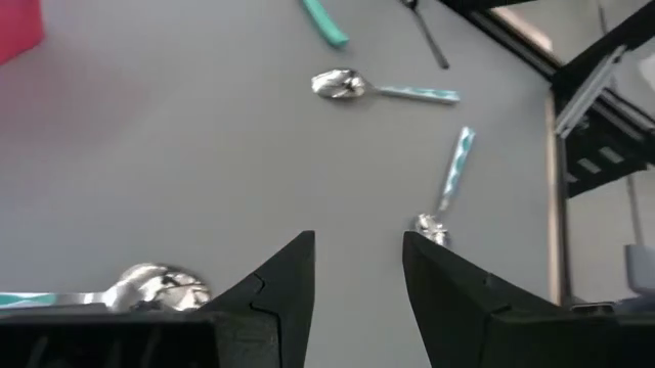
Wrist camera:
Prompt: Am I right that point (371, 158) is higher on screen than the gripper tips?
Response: yes

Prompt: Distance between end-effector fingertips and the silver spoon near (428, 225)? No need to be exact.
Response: 9 inches

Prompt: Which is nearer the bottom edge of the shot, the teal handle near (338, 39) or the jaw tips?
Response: the jaw tips

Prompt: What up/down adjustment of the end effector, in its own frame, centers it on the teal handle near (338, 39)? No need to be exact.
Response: up: 3 inches

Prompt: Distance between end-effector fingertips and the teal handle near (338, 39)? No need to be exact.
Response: 13 inches

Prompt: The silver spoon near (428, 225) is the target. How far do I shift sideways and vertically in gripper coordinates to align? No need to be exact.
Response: right: 3 inches, down: 3 inches

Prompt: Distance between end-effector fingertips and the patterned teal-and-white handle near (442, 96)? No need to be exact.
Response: 14 inches

